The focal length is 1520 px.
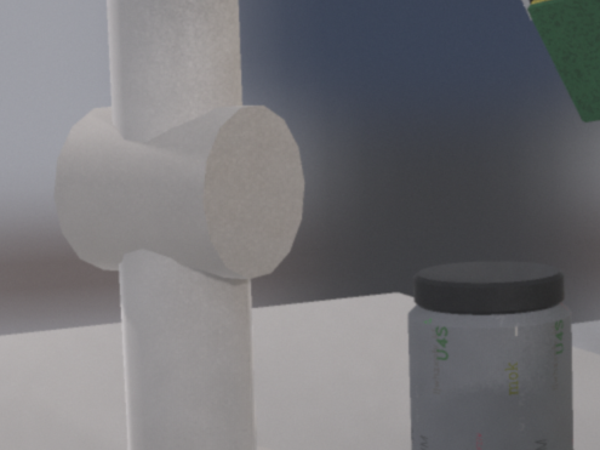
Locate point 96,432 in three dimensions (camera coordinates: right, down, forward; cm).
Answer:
(-13.3, 13.6, 100.8)

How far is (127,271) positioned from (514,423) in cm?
20.3

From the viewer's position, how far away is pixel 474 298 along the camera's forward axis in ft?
2.27

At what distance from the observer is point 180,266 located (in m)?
0.73

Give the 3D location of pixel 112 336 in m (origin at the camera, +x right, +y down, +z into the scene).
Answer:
(-0.164, 0.098, 1.342)

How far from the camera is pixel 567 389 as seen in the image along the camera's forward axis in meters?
0.71

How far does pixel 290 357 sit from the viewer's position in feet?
4.01

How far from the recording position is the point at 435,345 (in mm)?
701

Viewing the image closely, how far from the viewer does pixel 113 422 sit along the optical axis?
1032mm

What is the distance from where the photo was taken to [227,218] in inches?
28.31

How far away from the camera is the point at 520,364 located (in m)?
0.69

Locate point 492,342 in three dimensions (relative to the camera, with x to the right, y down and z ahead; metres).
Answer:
(0.088, 0.054, 0.689)

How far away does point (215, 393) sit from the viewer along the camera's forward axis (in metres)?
0.75
